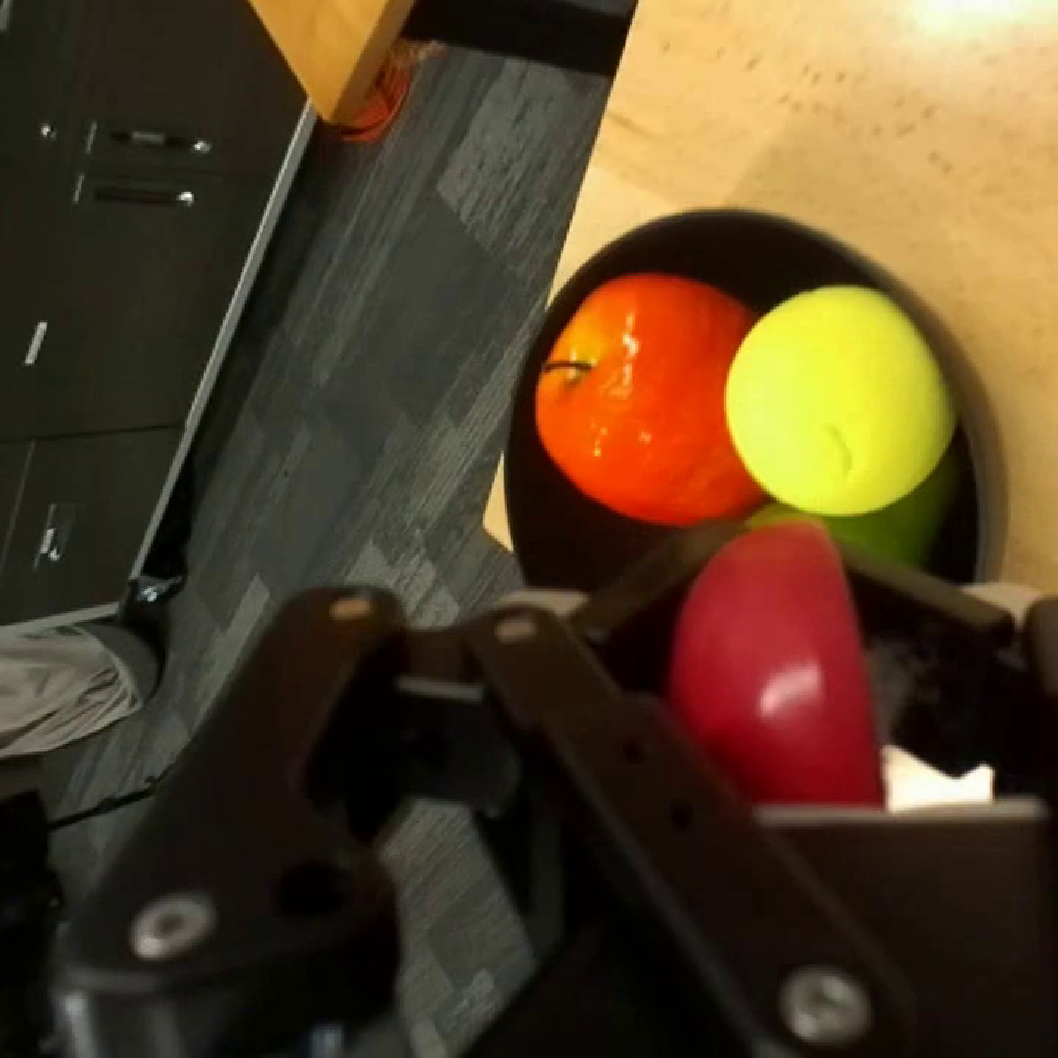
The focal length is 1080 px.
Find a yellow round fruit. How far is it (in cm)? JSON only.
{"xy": [839, 406], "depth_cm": 26.3}
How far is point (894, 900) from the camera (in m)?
0.084
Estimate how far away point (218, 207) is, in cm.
179.5
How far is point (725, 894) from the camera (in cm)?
7.5
